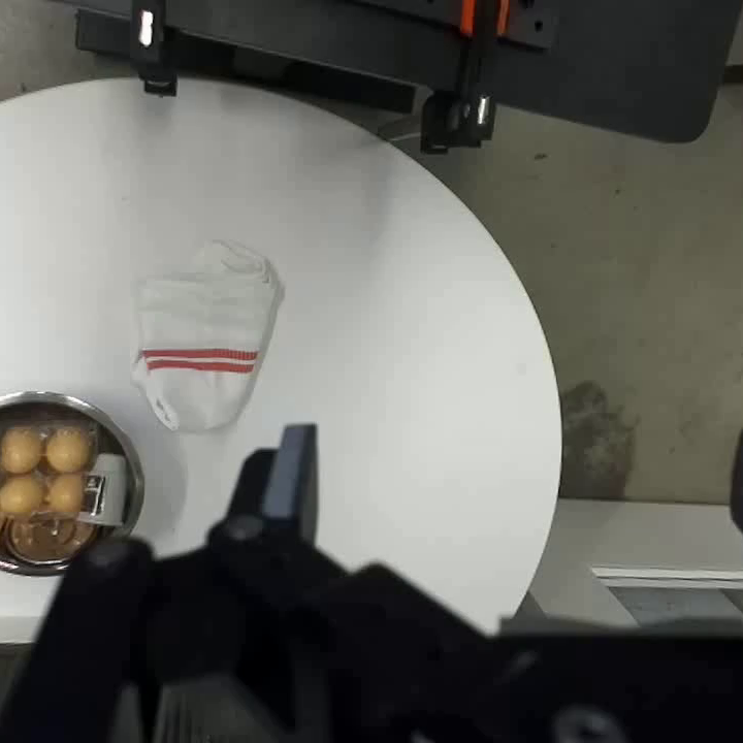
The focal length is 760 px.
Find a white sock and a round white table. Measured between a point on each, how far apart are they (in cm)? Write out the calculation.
White sock: pixel (197, 310), depth ≈ 77.6 cm
Round white table: pixel (399, 362), depth ≈ 84.8 cm
Gap across the image ≈ 21.6 cm
Depth gap = 84.8 - 77.6 = 7.2 cm
Distance = √(gap across the image² + depth gap²) = √(21.6² + 7.2²) = 22.8 cm
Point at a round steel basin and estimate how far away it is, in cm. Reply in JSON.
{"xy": [37, 409], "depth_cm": 77.7}
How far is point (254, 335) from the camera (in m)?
0.790
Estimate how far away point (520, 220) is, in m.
1.603
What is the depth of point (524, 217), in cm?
160.3
